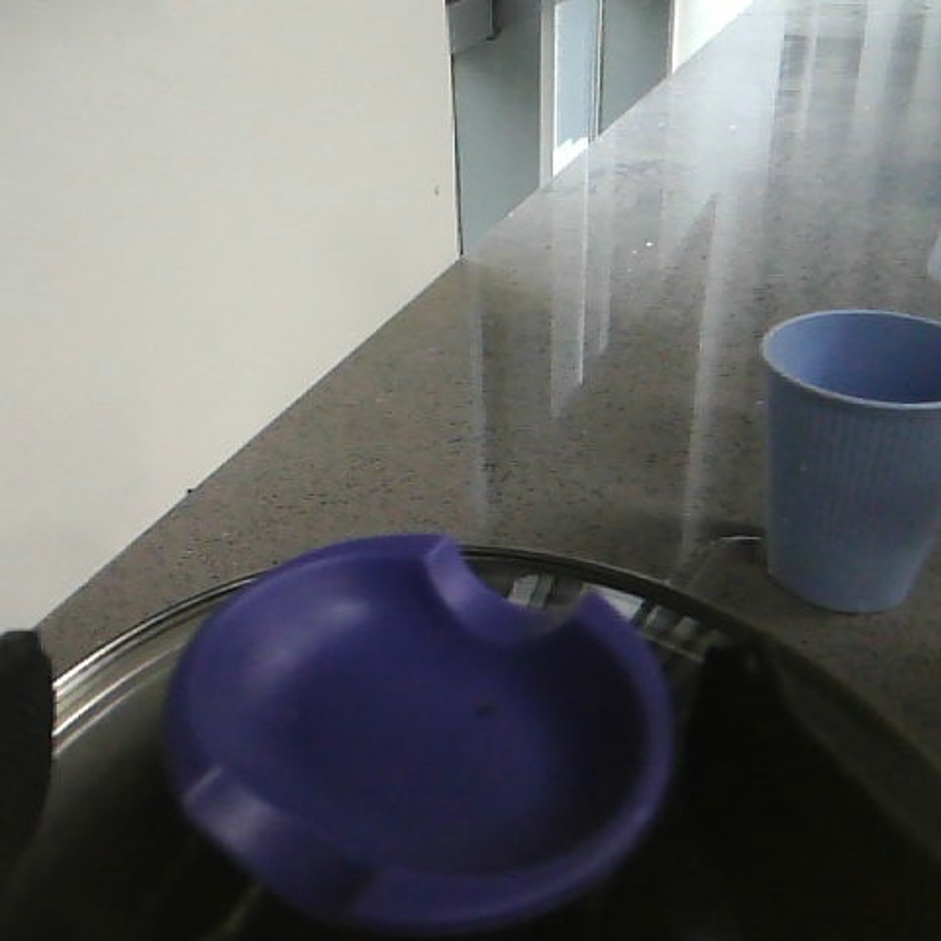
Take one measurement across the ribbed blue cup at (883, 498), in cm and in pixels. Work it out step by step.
Real size: about 12.0 cm
Edge pixels: (883, 312), (883, 608)
Size in the image = 608 - 312 = 296 px
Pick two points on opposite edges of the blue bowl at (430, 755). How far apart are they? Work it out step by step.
Real size: about 6.5 cm
Edge pixels: (186, 652), (646, 829)
Size in the image = sqrt((646 - 186)^2 + (829 - 652)^2) = 493 px
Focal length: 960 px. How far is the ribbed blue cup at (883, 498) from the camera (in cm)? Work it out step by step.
Distance = focal length * real size / size in the image = 960 * 12.0 / 296 = 38.9 cm
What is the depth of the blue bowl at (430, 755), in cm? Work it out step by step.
Distance = focal length * real size / size in the image = 960 * 6.5 / 493 = 12.7 cm
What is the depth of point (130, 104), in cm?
43.2
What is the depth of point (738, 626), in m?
0.202
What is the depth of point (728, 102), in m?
1.127
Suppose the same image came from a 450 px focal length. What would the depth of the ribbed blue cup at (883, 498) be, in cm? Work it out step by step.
Distance = focal length * real size / size in the image = 450 * 12.0 / 296 = 18.2 cm
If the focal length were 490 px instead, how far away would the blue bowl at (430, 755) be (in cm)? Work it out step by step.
Distance = focal length * real size / size in the image = 490 * 6.5 / 493 = 6.5 cm
